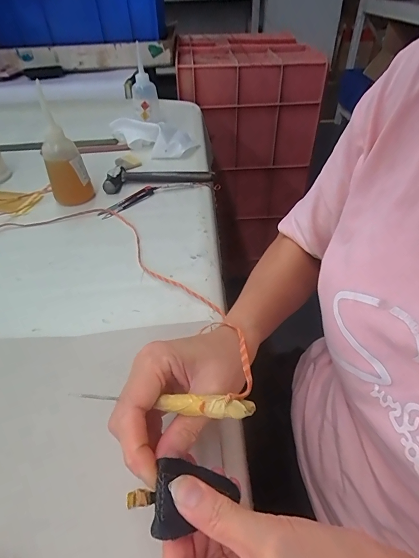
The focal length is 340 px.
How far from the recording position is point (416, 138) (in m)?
0.229

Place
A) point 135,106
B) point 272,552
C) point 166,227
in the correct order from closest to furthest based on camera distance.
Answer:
point 272,552, point 166,227, point 135,106

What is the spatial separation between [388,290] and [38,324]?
1.135ft

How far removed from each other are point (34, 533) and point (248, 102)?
1.163 m

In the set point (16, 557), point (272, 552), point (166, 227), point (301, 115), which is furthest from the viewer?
point (301, 115)

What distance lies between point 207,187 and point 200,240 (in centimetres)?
16.0

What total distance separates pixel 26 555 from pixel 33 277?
304mm

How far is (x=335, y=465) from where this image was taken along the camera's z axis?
0.332 metres

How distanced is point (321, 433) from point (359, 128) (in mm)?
300

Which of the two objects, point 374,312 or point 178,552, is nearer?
point 178,552

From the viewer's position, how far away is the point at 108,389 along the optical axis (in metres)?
0.312

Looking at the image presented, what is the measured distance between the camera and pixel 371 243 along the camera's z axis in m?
0.254

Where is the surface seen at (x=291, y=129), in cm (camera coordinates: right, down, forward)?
(27.8, -50.6, 115.4)

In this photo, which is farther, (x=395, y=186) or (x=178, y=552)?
(x=395, y=186)

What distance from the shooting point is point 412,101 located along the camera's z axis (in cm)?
22.7

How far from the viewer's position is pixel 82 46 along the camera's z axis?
1.085 m

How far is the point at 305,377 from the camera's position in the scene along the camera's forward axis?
426mm

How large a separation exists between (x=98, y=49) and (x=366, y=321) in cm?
127.5

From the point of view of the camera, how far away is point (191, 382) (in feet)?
0.770

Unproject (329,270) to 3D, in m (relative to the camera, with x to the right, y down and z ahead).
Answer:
(0.104, -0.007, 0.296)

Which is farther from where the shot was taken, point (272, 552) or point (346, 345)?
point (346, 345)

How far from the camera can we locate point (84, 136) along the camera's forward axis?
41.95 inches

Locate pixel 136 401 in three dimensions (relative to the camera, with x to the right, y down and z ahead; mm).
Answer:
(-44, 74, 207)
